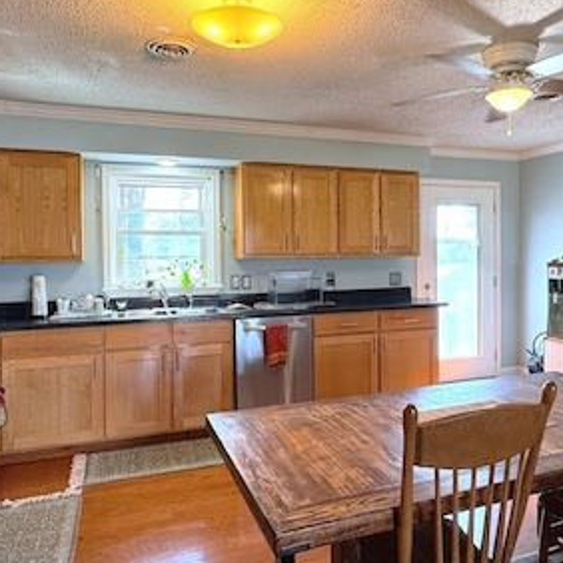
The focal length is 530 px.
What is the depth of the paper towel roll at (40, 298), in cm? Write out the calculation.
Opposite edges: (38, 274), (39, 317)
Actual size ≈ 31.4 cm
Apparent size = √((39 - 38)² + (317 - 274)²) = 43 px
Distance = focal length × actual size / apparent size = 530 × 31.4 / 43 = 387.0 cm
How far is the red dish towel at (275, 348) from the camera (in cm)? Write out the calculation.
Opposite edges: (275, 324), (275, 366)
Actual size ≈ 32.1 cm
Apparent size = 366 - 324 = 42 px
Distance = focal length × actual size / apparent size = 530 × 32.1 / 42 = 405.1 cm
